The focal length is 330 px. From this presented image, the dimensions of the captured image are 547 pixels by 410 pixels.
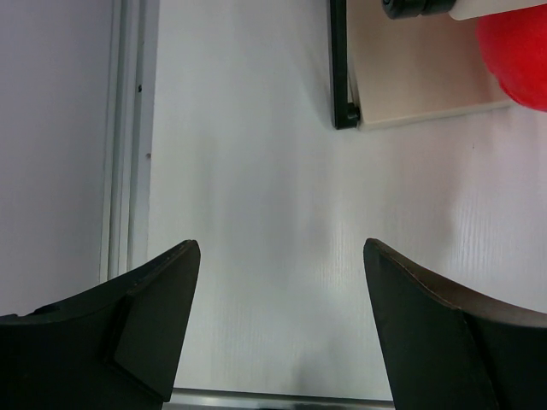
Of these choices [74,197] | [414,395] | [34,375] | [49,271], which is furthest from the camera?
[74,197]

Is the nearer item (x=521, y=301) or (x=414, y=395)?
(x=414, y=395)

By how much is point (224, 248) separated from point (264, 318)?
0.281ft

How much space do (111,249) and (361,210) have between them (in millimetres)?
288

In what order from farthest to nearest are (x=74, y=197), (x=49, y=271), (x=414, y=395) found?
(x=74, y=197) > (x=49, y=271) > (x=414, y=395)

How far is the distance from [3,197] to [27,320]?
0.937 ft

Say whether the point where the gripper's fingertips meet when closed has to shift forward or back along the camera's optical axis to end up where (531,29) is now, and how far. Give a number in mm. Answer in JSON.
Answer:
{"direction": "forward", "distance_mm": 42}

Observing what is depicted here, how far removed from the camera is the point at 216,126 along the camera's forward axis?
36.6cm

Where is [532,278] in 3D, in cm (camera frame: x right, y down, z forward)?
(26.5, 7.7, 34.5)

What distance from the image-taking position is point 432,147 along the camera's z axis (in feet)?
1.16

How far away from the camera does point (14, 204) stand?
0.947 ft

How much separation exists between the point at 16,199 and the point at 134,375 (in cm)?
28.6

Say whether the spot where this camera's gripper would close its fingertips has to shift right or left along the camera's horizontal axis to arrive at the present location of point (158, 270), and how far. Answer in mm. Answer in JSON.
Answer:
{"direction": "left", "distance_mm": 38}

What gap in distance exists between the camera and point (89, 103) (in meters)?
0.37

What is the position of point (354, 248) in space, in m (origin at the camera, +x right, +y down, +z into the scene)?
(0.081, 0.046, 0.355)

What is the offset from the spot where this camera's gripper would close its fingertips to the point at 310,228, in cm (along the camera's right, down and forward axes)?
(3.4, 0.5, 20.8)

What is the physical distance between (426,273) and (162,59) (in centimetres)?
37.3

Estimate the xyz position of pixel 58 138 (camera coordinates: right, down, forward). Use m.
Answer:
(-0.222, -0.068, 0.334)

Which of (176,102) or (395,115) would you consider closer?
(395,115)

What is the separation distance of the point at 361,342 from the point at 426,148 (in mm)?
217

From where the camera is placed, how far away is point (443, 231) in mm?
351

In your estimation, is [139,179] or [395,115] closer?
[395,115]

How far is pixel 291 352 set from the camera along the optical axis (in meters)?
0.35

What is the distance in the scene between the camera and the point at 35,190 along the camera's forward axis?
12.20 inches

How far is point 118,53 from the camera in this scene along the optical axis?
0.39m

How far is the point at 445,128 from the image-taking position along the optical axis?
354 mm

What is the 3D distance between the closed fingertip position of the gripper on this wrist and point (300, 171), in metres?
0.22
